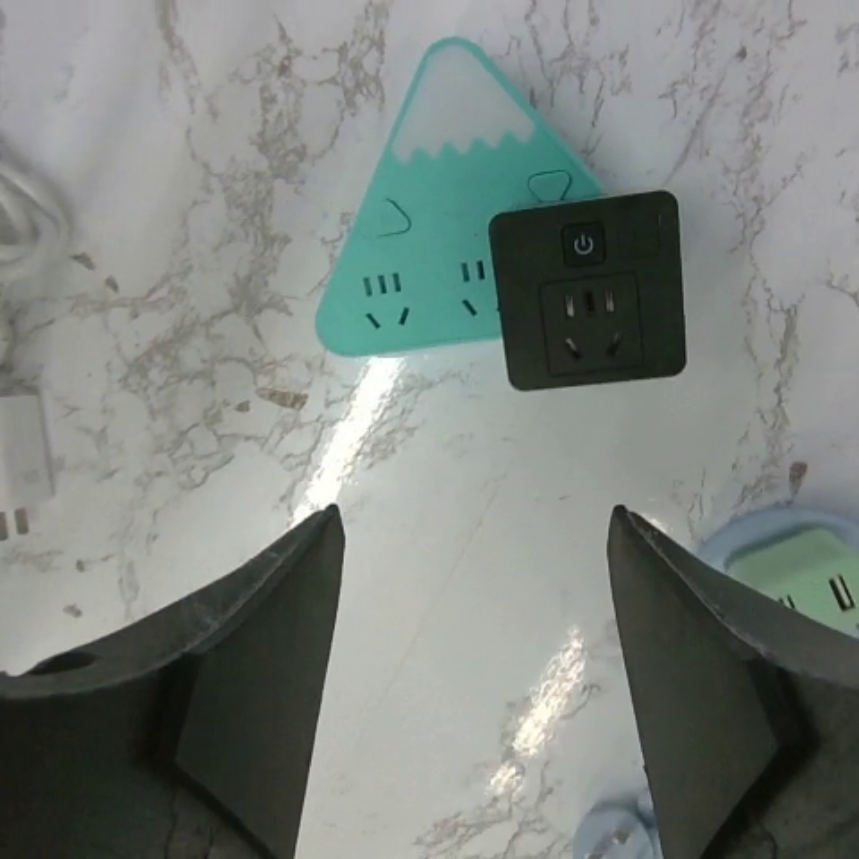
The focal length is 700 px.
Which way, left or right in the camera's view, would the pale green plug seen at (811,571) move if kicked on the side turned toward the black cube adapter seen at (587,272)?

Right

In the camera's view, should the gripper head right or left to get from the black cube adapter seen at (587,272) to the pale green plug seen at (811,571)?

Right

